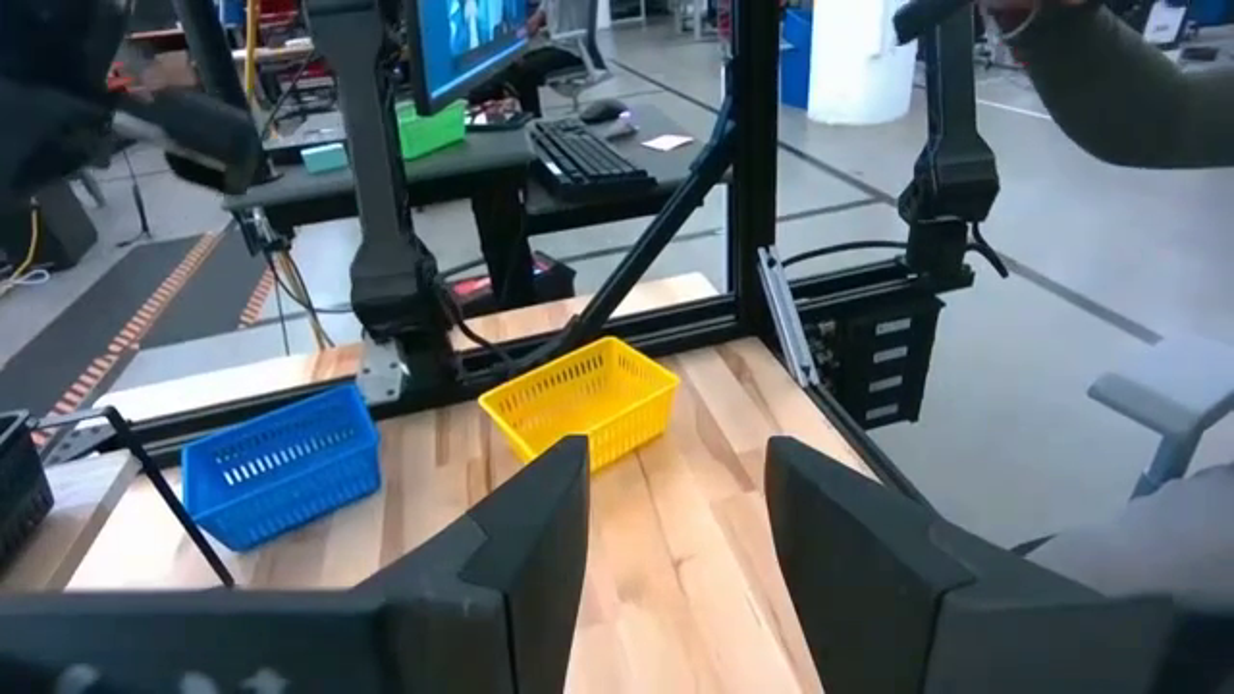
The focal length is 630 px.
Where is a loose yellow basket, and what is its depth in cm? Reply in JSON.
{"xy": [579, 401], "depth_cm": 62.4}
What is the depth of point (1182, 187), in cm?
297.3
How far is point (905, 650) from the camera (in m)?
0.064
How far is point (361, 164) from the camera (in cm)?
56.9
